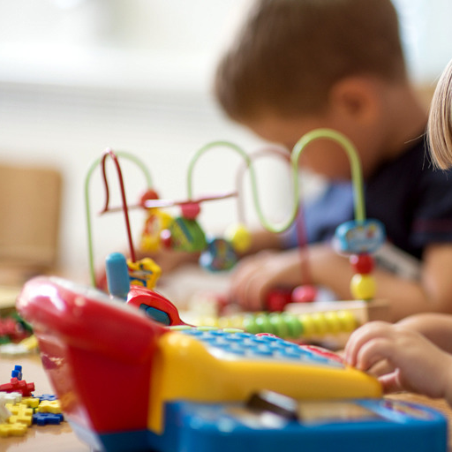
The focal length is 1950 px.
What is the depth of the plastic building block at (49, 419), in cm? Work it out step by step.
Edge pixels: (32, 418), (63, 420)
Actual size ≈ 2.4 cm
Size in pixels = √((63 − 32)² + (420 − 418)²) = 31 px
Distance from the camera = focal length × actual size ÷ size in pixels = 1950 × 2.4 ÷ 31 = 151.0 cm
